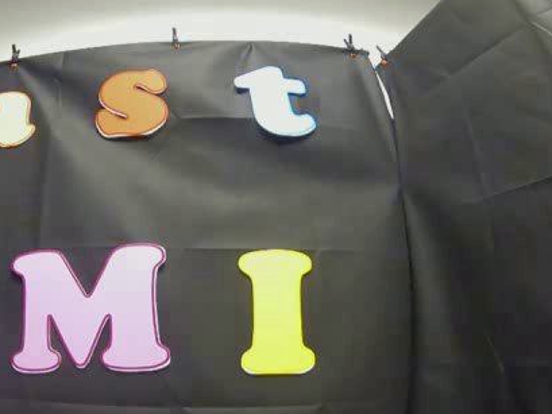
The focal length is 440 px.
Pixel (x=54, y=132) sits 106.7 centimeters from the camera.
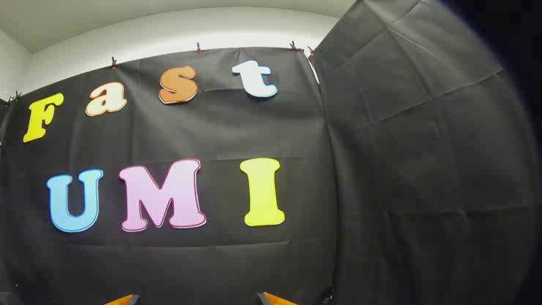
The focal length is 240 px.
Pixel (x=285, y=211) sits 93.4 centimeters from the camera.
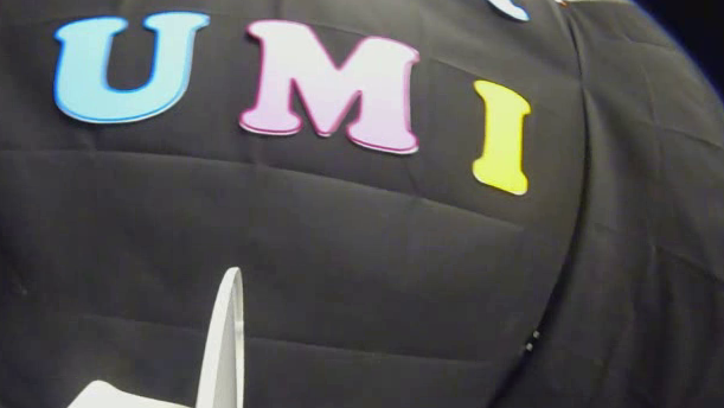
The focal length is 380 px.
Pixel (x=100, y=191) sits 67.5 centimeters from the camera.
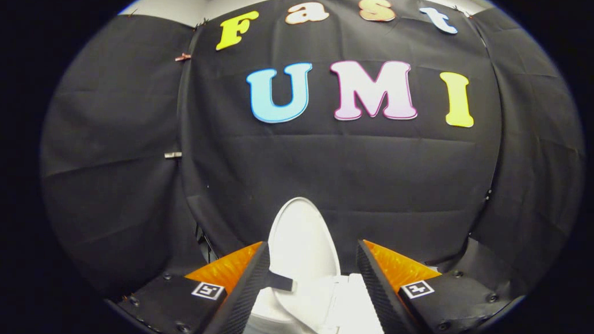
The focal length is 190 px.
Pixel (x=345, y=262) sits 97.8 centimeters from the camera.
